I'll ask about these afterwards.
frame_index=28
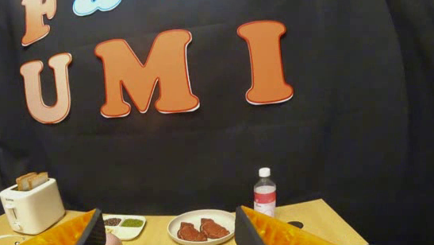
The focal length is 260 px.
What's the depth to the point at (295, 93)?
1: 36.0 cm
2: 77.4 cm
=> 2: 77.4 cm
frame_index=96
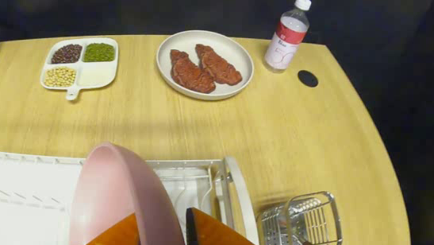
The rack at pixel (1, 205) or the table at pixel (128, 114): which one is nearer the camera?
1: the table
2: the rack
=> 2: the rack
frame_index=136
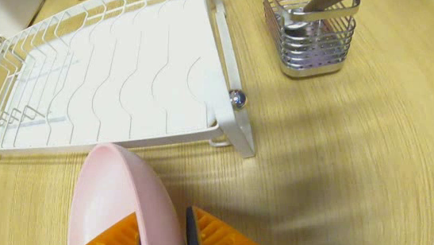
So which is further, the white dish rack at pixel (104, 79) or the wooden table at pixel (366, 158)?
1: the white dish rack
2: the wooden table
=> 1: the white dish rack
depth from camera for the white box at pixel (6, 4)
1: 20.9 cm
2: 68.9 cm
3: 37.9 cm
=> 3: 37.9 cm
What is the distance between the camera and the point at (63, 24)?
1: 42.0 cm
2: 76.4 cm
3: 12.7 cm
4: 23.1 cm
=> 1: 42.0 cm
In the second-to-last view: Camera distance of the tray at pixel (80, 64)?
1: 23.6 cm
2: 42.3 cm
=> 2: 42.3 cm
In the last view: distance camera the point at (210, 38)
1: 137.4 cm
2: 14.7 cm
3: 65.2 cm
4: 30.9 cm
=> 2: 14.7 cm
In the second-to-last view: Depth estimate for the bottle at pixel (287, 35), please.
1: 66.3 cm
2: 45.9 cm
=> 2: 45.9 cm
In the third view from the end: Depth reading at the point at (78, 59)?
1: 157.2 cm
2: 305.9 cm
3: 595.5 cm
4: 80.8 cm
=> 4: 80.8 cm
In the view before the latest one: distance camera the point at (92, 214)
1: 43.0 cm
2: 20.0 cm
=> 2: 20.0 cm
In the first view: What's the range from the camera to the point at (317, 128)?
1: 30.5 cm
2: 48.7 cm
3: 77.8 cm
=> 3: 77.8 cm
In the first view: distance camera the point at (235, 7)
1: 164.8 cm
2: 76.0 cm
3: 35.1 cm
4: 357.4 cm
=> 2: 76.0 cm
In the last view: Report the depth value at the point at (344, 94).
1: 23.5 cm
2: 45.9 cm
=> 1: 23.5 cm
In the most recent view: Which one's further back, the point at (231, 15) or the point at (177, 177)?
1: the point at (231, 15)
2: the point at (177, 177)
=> 1: the point at (231, 15)
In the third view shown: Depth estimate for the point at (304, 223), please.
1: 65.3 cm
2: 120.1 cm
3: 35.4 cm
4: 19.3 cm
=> 4: 19.3 cm
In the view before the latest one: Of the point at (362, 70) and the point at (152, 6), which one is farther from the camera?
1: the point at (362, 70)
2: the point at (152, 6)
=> 1: the point at (362, 70)
